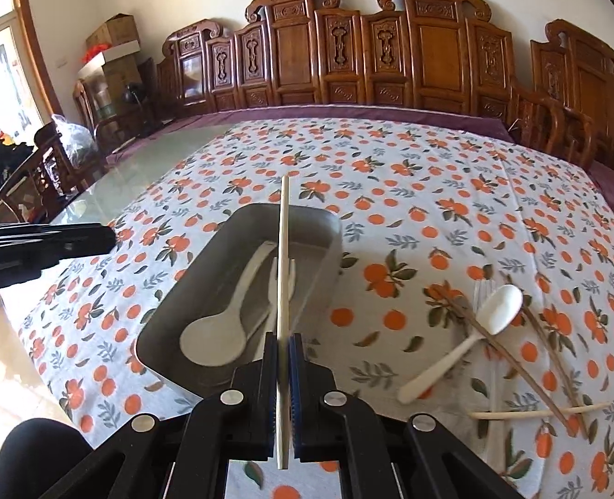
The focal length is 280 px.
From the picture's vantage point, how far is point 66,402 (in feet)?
0.633

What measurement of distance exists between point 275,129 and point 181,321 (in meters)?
0.579

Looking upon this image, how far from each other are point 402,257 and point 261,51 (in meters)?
1.463

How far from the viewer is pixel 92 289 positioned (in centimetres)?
32.6

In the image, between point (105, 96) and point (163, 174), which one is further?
point (105, 96)

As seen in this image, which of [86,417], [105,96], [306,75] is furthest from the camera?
[105,96]

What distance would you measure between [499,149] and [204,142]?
742mm

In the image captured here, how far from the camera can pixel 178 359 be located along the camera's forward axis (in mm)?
224

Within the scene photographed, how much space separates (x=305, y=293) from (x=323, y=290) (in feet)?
0.122

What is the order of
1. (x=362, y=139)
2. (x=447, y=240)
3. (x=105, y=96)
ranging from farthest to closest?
(x=105, y=96) > (x=362, y=139) > (x=447, y=240)

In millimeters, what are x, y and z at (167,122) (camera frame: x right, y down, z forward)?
(-919, -887, 1627)

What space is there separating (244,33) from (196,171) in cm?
123.1

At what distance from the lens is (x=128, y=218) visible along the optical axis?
0.461 metres

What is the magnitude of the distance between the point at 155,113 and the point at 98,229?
6.557 ft

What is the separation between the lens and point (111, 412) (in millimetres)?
191

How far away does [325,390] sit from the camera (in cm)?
8.4

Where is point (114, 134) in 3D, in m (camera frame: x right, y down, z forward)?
(-1.178, -0.758, 1.379)

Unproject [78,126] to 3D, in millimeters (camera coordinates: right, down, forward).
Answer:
(-1506, -890, 1325)

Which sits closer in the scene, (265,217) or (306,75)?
(265,217)

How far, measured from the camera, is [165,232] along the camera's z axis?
0.399 meters

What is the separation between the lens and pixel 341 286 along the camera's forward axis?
0.919 ft

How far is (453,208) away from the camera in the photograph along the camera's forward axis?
1.164 ft

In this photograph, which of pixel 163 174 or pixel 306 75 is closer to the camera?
pixel 163 174
